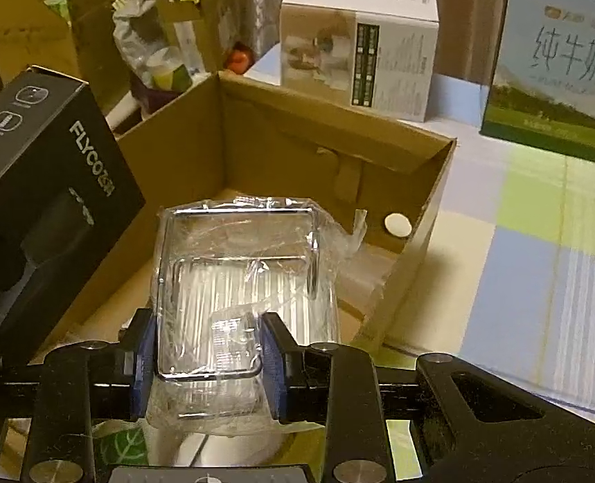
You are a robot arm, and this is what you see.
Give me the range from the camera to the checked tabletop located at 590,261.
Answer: 44.7 centimeters from the camera.
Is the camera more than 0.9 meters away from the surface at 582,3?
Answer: No.
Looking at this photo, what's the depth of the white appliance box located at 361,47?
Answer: Its depth is about 54.4 centimeters.
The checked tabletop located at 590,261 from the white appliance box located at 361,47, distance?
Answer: It's about 33.3 centimeters.
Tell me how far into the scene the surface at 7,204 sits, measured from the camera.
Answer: The depth is 15.9 centimeters.
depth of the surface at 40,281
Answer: Depth: 18.0 centimeters.
